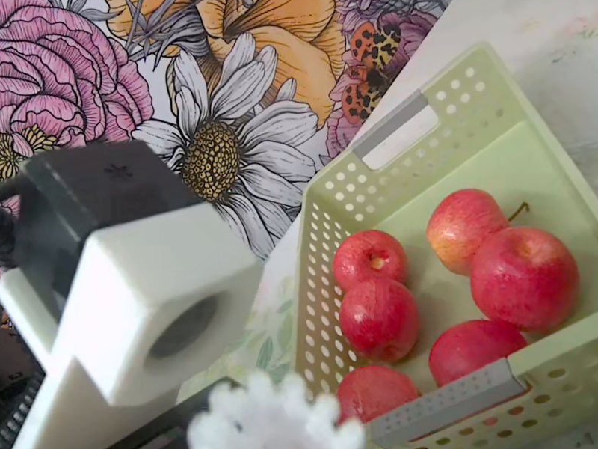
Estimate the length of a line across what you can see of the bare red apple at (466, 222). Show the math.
Actual size ≈ 5.4 cm
Edge pixels: (439, 258), (489, 194)
Size in pixels = √((489 - 439)² + (258 - 194)²) = 81 px
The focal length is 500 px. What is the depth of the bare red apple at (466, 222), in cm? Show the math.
Depth = focal length × actual size / size in pixels = 500 × 5.4 / 81 = 33.3 cm
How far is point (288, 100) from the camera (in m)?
0.705
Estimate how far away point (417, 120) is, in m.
0.497
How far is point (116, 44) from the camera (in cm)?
61.1
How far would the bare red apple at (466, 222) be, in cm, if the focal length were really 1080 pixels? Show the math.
Depth = focal length × actual size / size in pixels = 1080 × 5.4 / 81 = 72.0 cm
